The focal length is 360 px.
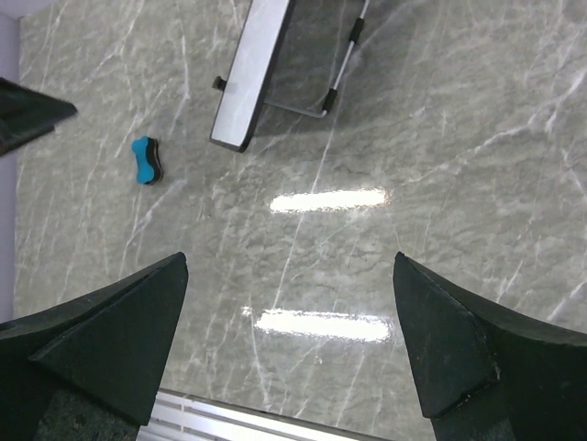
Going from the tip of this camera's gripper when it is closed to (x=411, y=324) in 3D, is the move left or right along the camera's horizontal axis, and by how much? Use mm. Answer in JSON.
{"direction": "right", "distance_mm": 43}

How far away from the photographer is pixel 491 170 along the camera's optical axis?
0.359m

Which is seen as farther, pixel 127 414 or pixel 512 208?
pixel 512 208

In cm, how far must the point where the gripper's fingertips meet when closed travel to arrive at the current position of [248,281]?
34.2

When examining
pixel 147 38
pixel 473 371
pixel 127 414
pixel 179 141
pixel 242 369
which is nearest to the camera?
pixel 473 371

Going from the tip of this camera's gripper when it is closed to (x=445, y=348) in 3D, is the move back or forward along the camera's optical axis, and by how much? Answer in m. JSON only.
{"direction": "back", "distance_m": 0.055}

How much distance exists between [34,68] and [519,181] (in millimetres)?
895

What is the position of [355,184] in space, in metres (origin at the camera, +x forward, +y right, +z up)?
(0.420, 0.064, 0.040)

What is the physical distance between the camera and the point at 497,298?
35.1 centimetres

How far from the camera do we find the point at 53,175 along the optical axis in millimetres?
686

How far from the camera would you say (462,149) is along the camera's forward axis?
372 millimetres

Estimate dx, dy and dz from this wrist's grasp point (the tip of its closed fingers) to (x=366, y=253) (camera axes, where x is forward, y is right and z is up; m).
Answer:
(0.262, 0.080, -0.021)

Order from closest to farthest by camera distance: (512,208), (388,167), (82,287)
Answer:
(512,208), (388,167), (82,287)

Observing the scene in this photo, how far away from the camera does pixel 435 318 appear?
102mm

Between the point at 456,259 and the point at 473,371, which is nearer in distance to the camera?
the point at 473,371

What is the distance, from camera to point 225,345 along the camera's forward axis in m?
0.491

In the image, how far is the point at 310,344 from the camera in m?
0.436

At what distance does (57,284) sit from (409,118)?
2.213ft

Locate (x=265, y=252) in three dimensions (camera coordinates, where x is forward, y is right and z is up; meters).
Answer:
(0.470, -0.046, -0.043)

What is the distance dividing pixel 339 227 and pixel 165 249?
0.923 ft

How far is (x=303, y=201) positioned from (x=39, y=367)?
0.388m

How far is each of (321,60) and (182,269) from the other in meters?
0.379

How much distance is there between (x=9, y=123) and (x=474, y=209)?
469 mm

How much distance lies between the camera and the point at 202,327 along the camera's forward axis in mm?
509

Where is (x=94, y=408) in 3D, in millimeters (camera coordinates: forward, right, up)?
(85, -49, -45)

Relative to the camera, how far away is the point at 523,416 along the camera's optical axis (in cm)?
6.5

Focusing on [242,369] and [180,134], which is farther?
[180,134]
